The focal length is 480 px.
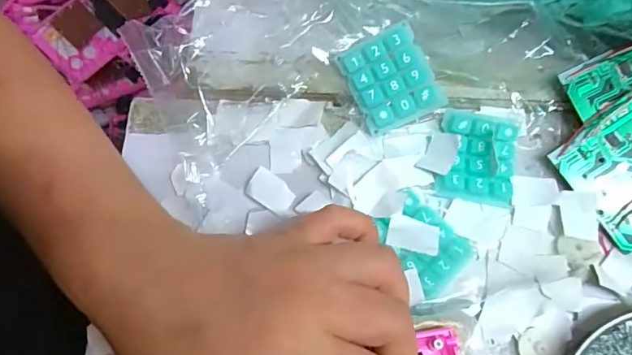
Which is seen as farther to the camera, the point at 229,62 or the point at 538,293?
the point at 229,62

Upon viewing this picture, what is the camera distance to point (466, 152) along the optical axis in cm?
30.1

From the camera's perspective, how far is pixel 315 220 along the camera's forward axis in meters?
0.234

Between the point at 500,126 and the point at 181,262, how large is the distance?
0.693 ft

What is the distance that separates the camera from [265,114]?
0.313 meters

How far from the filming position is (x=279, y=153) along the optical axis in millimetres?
311

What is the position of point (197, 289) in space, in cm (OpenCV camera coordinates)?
(-4.8, 4.6, 19.4)

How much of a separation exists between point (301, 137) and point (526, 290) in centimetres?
16.5

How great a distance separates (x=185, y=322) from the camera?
0.186 m

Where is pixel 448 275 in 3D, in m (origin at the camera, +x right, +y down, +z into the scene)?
(0.076, 0.057, 0.275)

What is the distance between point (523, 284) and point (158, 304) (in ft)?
0.669

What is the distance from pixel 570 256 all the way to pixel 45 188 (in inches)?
11.16

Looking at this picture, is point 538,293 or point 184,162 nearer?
point 538,293

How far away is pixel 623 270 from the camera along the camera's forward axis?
0.282 metres

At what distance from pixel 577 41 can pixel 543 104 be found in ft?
0.143

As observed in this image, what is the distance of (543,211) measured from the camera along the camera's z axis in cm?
29.4

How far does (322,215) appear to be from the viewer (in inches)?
9.27

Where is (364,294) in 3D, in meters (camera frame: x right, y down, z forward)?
(0.021, 0.050, 0.205)

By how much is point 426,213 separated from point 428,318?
6.6 centimetres

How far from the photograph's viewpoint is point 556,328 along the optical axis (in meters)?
0.269
